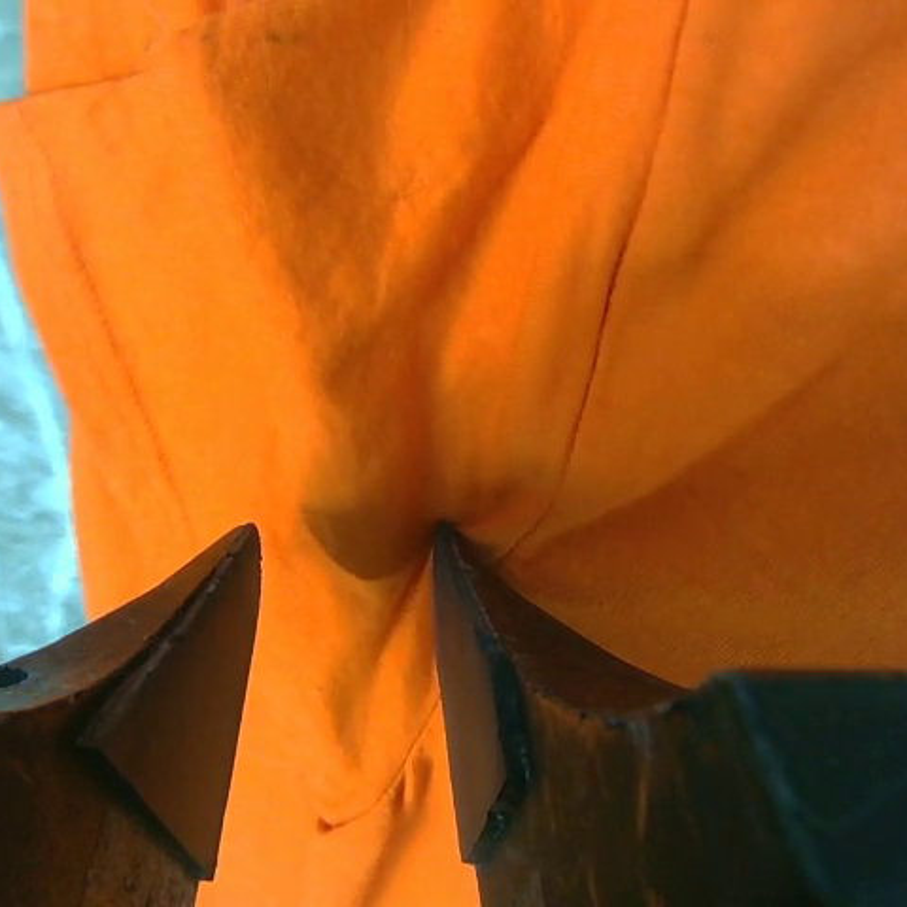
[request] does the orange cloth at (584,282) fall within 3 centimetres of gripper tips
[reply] No.
